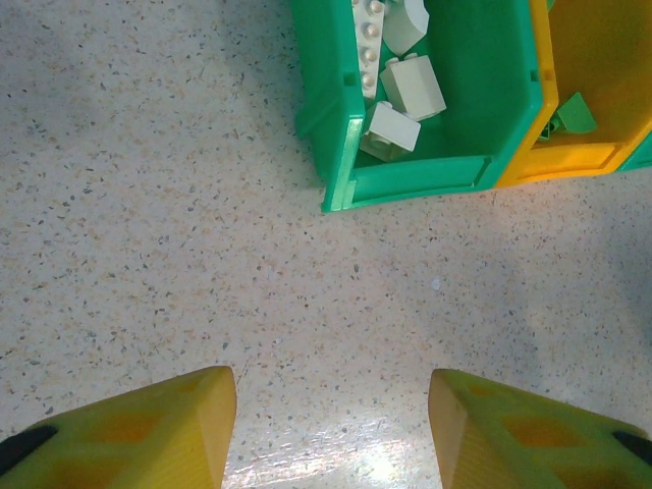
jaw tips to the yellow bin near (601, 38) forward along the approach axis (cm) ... 25.3
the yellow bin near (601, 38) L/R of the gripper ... right
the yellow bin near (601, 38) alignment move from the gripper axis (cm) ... right: 19.1 / up: 7.6
